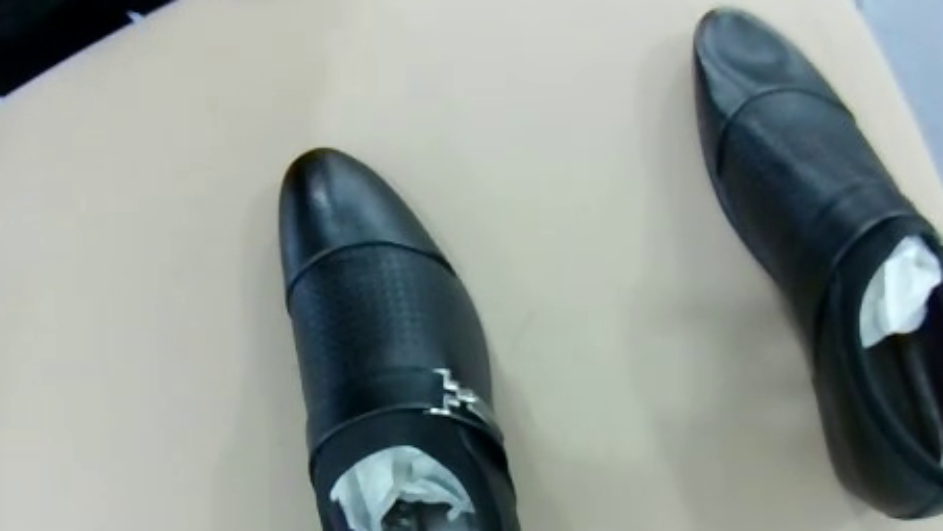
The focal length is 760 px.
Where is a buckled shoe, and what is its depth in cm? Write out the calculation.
Pixel: (398, 425)
Endpoints: (306, 439), (490, 403)
Apparent span = √((490 - 306)² + (439 - 403)²) = 187 px
True span ≈ 7.9 cm
Depth = focal length × true span / apparent span = 760 × 7.9 / 187 = 32.1 cm
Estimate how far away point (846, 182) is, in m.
0.298
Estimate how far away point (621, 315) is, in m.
0.379
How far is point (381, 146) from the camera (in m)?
0.399
